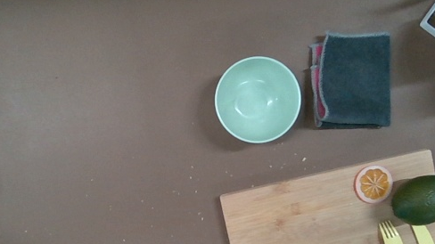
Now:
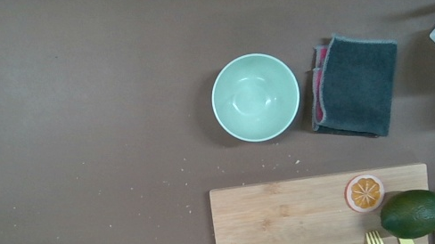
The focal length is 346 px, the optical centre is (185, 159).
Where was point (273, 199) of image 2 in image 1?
[284, 199]
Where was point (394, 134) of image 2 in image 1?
[396, 123]
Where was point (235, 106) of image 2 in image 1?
[238, 110]
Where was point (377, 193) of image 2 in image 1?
[386, 183]
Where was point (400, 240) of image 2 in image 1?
[413, 228]
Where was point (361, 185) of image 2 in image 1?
[369, 176]
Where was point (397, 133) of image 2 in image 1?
[398, 122]
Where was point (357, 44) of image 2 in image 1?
[351, 39]
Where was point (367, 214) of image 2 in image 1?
[378, 204]
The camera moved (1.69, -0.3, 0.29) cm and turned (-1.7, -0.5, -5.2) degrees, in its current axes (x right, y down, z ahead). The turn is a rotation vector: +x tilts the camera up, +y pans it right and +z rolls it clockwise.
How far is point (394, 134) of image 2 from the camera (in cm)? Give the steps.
Match in image 1: (396, 123)
Lens distortion: small
Corrected for the turn = (396, 123) rotated by (1.7, 0.5, 5.2) degrees = (404, 132)
Disparity in x = 404 - 394 = 10 px
Pixels from centre = 404 - 185 = 219 px
Depth = (focal length · move right - pixels from centre · move ahead) / disparity = (346 · 1.69 - 219 · 0.29) / 10 = (584.74 - 63.51) / 10 = 521.23 / 10 = 52.1 cm
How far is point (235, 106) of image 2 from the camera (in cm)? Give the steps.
Match in image 1: (238, 110)
Lens distortion: small
Corrected for the turn = (238, 110) rotated by (1.7, 0.5, 5.2) degrees = (246, 105)
Disparity in x = 246 - 235 = 11 px
Pixels from centre = 246 - 185 = 61 px
Depth = (focal length · move right - pixels from centre · move ahead) / disparity = (346 · 1.69 - 61 · 0.29) / 11 = (584.74 - 17.69) / 11 = 567.05 / 11 = 51.5 cm
